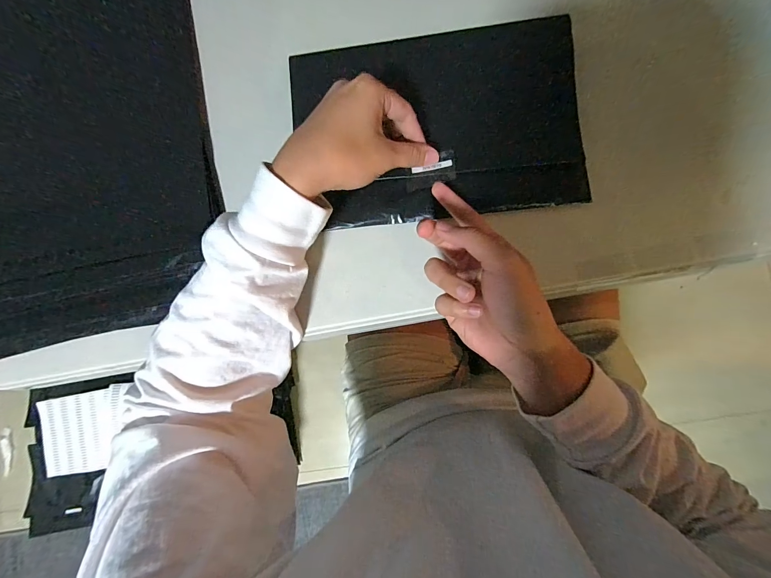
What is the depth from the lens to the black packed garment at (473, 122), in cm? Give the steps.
Opposite edges: (292, 125), (576, 93)
Physical size across the view ~ 28.1 cm
Size in the image = sqrt((576 - 292)**2 + (125 - 93)**2) = 286 px
Focal length ~ 340 px
Distance = focal length * physical size / size in the image = 340 * 28.1 / 286 = 33.4 cm
